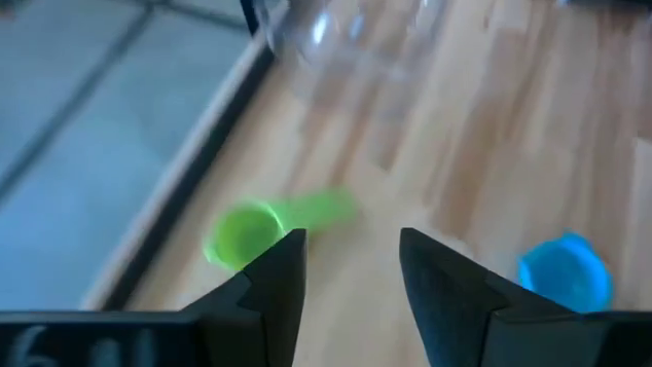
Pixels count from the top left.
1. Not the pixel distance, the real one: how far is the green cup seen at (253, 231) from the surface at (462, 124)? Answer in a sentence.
They're about 0.251 meters apart.
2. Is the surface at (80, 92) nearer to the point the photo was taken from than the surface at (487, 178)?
No
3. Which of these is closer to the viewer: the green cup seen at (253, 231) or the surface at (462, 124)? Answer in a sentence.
It's the green cup seen at (253, 231).
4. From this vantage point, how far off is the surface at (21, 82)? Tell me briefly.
About 1.640 meters.
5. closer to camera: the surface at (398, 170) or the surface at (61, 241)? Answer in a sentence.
The surface at (398, 170) is closest.
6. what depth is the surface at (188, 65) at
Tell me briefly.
Close to 1.582 meters.
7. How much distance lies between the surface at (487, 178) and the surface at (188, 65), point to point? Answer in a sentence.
It's about 1.587 meters.
